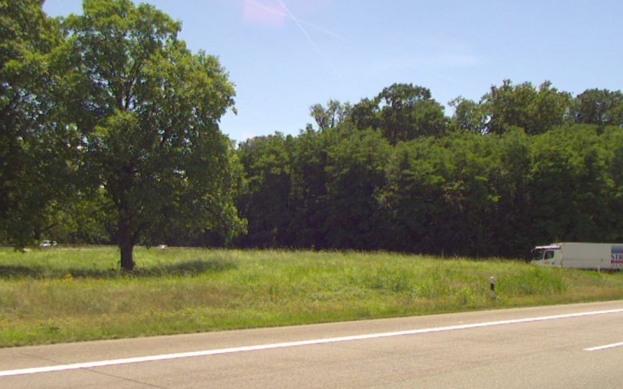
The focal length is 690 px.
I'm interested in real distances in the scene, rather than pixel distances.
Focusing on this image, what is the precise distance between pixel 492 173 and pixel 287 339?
72.5m

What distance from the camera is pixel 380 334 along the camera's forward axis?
47.6ft

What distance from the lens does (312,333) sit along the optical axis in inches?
560

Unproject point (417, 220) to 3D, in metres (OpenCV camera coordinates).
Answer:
(11.62, 2.86, 79.58)

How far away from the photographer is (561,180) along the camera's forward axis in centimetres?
8114

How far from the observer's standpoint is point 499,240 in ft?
265

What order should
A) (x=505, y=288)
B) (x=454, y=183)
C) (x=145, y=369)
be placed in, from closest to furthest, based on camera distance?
(x=145, y=369), (x=505, y=288), (x=454, y=183)

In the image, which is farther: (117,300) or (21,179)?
(21,179)

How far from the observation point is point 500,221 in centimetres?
8073

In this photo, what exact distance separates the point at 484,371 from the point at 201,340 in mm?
5338

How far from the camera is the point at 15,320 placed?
41.5 feet

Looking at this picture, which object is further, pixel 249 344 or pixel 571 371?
pixel 249 344

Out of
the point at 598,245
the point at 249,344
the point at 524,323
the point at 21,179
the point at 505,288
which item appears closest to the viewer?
the point at 249,344

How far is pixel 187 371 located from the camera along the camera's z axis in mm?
9051

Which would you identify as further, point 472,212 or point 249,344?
point 472,212

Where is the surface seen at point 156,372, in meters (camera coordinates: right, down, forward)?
(-2.06, 2.28, 8.95)

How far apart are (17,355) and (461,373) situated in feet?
21.8

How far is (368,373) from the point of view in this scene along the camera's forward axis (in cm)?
925

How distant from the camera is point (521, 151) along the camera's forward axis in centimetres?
8333

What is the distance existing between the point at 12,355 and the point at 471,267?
2925 cm

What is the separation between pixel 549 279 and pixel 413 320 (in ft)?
50.0

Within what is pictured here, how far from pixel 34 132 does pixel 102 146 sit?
7170mm

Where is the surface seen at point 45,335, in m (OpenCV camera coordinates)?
(-4.96, 2.51, 12.31)
